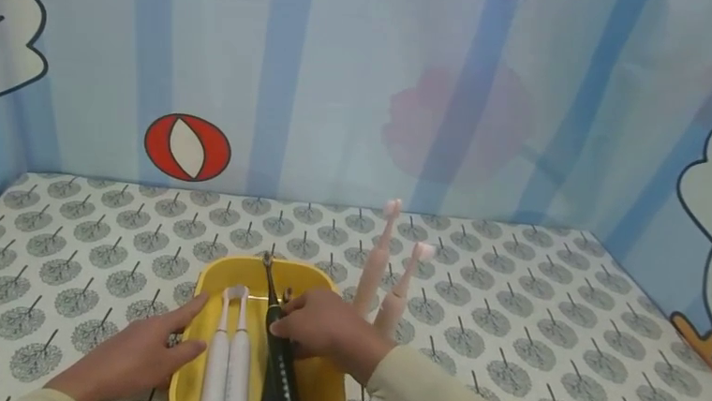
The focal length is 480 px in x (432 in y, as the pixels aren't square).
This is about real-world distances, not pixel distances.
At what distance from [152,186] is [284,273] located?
315mm

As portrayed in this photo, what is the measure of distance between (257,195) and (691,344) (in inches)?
25.74

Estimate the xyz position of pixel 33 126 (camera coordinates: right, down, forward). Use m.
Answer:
(-0.512, -0.127, 0.697)

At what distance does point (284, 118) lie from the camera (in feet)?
2.407

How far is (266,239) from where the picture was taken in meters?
0.733

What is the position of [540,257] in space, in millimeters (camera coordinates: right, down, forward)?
(294, 100, 858)

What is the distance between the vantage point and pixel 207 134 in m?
0.739

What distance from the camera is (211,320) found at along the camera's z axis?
0.582 meters

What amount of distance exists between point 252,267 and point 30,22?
485mm

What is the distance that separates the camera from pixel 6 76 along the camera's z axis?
62.1cm

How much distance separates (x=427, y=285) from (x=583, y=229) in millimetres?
374

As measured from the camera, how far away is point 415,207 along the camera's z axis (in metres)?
0.881

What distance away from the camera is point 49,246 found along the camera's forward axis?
24.11 inches

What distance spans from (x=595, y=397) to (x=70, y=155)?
82.4 centimetres

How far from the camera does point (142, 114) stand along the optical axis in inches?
28.02

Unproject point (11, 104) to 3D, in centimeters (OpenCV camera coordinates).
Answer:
(-51.9, -15.8, 65.4)

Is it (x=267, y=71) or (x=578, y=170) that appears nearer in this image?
(x=267, y=71)

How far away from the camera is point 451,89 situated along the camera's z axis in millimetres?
739

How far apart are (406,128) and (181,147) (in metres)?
0.362
